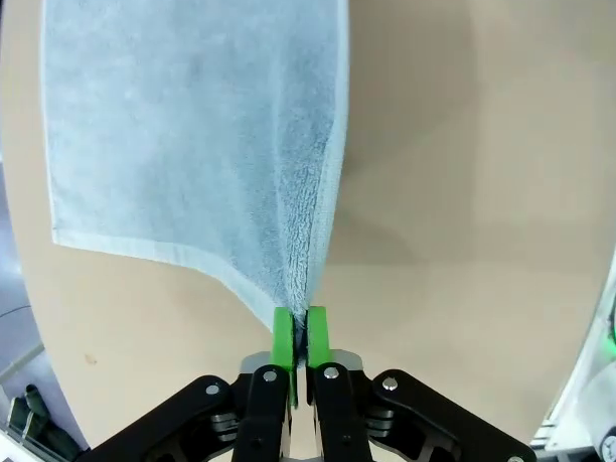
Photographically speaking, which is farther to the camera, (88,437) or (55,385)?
(55,385)

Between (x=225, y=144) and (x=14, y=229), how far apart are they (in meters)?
0.312

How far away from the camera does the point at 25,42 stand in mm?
259

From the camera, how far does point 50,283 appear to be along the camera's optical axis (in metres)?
0.344

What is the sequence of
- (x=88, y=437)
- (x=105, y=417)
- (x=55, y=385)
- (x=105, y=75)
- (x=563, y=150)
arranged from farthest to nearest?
(x=55, y=385)
(x=88, y=437)
(x=105, y=417)
(x=105, y=75)
(x=563, y=150)

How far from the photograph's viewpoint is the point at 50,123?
0.909 feet

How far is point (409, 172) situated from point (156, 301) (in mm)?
241

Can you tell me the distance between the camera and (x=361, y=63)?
21.4cm

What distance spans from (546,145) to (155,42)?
287 mm

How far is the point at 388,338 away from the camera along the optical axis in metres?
0.270

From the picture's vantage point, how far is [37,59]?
26.2 cm

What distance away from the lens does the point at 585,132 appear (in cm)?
19.2

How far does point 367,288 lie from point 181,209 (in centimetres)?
15.3

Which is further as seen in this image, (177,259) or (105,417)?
(105,417)

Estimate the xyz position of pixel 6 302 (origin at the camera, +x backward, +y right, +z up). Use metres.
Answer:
(-1.851, -2.052, -0.486)

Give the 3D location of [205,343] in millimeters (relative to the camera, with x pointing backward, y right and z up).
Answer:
(-311, -92, -102)

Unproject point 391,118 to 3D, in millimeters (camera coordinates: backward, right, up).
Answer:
(-221, 53, 72)

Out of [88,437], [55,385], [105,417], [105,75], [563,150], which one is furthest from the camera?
[55,385]

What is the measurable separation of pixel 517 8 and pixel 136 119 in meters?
0.288

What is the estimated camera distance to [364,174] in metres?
0.236

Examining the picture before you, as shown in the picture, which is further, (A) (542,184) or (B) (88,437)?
(B) (88,437)

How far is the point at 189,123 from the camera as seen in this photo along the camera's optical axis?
249 millimetres

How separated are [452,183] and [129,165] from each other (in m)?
0.245
